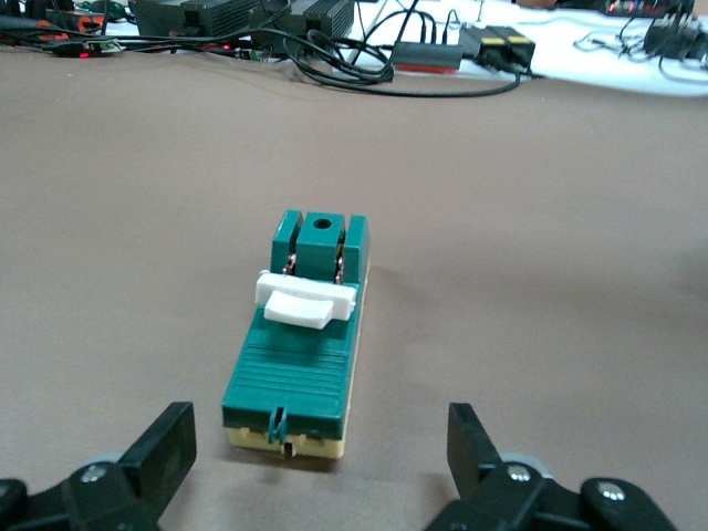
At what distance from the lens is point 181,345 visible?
0.20 metres

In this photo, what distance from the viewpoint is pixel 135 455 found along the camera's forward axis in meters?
0.12

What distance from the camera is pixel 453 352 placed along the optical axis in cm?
20.6

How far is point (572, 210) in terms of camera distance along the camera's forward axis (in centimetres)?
30.9

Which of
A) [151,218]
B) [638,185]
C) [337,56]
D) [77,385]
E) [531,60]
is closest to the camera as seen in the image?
[77,385]

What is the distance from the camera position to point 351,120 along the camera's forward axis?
1.408ft

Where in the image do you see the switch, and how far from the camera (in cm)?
[297,358], 16.3 cm

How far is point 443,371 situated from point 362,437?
0.165ft

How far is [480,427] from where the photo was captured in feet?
0.43

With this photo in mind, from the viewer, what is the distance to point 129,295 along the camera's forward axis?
0.23 metres

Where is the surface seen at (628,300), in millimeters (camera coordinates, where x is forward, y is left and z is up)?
(238, -152, -17)

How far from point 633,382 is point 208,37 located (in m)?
0.63

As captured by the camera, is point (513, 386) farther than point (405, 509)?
Yes

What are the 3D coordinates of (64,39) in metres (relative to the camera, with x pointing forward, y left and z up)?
(0.597, 0.410, 0.324)

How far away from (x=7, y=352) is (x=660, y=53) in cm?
88.9

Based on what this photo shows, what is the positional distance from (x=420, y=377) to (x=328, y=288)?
0.06 metres

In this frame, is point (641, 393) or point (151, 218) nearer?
point (641, 393)

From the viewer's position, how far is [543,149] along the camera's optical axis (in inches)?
15.30
